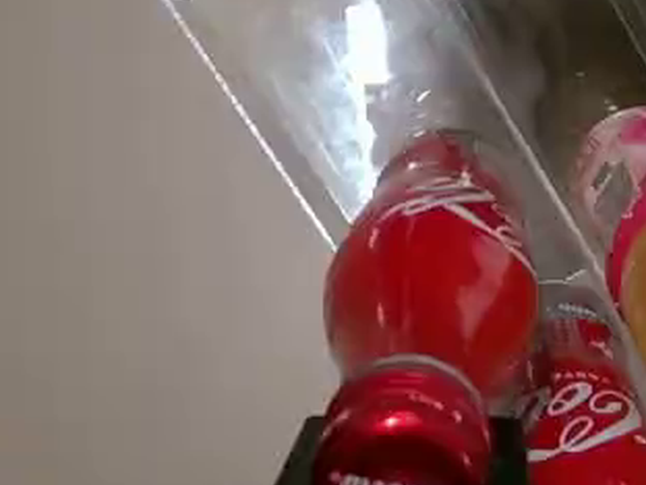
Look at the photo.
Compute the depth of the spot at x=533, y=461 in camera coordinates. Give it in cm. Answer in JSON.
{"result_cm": 20.4}
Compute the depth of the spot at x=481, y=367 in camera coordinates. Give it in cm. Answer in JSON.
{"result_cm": 16.2}
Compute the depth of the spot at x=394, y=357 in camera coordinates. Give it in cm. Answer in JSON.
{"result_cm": 14.1}
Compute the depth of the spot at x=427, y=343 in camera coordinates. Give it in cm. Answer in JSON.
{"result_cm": 15.9}
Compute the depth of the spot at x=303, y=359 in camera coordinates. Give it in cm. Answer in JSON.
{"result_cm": 49.9}
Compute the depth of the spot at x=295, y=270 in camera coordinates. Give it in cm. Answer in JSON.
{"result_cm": 48.2}
